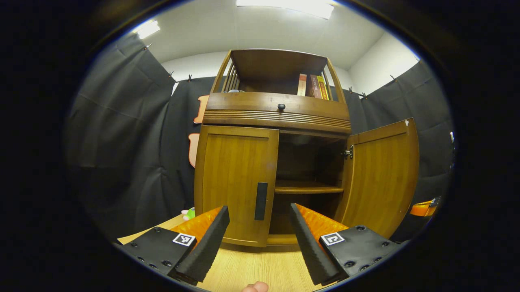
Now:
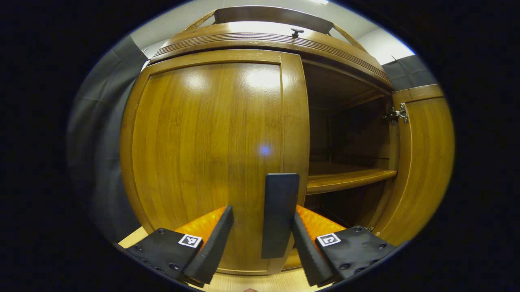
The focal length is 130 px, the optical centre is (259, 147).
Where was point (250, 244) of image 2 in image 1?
[251, 213]
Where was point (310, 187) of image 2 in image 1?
[278, 190]
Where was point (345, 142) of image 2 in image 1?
[323, 167]
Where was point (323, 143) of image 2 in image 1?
[311, 167]
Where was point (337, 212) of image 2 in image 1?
hidden
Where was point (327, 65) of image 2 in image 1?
[296, 132]
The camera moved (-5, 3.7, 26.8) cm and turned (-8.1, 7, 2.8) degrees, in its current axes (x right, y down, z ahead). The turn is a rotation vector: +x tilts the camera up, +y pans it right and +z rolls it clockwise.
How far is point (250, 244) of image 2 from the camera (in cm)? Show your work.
In image 1: (251, 213)
Lens distortion: too large to triangulate
Depth: about 13.8 cm
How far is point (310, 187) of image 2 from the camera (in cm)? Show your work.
In image 1: (278, 190)
Lens distortion: too large to triangulate
Depth: about 15.8 cm
